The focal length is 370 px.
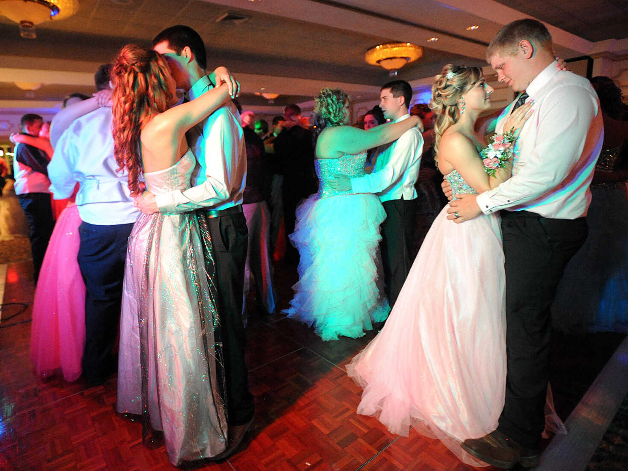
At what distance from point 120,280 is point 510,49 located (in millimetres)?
2100

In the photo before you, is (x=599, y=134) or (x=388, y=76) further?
(x=388, y=76)

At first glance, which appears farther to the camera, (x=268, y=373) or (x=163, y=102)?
(x=268, y=373)

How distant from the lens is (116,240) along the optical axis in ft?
6.31

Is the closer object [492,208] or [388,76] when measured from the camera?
[492,208]

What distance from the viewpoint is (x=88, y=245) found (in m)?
1.93

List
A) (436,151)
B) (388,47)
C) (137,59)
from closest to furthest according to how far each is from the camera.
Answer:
(137,59)
(436,151)
(388,47)

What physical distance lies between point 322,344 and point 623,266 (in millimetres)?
2201

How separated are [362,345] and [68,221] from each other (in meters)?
1.98

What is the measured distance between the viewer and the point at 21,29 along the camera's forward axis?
4204 mm

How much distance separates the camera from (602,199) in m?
2.64

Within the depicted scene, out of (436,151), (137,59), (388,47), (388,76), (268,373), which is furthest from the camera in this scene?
(388,76)

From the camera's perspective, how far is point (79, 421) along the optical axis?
1851 millimetres

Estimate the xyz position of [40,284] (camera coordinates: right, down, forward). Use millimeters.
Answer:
(-1648, 297, 2226)

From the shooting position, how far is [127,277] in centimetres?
164

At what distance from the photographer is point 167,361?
1455mm

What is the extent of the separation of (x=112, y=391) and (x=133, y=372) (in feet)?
1.81

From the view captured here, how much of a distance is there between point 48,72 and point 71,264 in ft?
20.3

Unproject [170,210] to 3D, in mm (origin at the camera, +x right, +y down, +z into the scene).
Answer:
(-555, -97, 1435)

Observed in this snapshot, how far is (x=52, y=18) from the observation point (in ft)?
14.3

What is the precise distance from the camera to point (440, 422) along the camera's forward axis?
1646 mm

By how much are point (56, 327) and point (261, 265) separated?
1396mm

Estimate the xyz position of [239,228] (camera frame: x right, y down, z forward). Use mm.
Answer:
(-317, -28, 1582)
